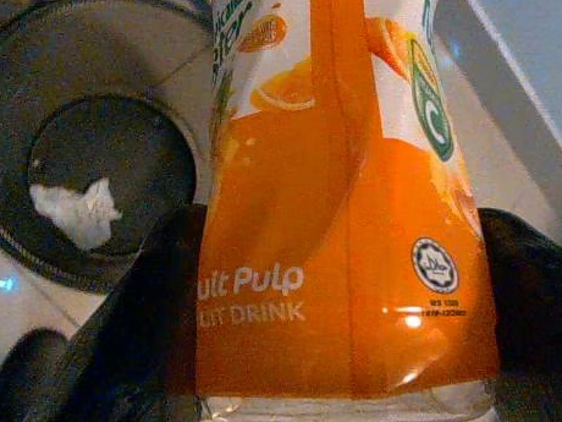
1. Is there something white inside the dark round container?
Yes, a crumpled white piece of something is lying inside it.
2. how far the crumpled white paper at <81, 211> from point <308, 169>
56.6 cm
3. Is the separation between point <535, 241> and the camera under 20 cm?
yes
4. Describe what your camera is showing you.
A fruit drink bottle with an orange and white label is held between black gripper fingers, with a dark round bin containing a crumpled white scrap on the pale tiled floor to the left.
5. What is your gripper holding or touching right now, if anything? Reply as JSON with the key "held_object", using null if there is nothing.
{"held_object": "plastic drink bottle with an orange label"}
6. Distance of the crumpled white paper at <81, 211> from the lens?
58.5 cm
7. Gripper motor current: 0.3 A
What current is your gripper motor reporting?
0.3 A
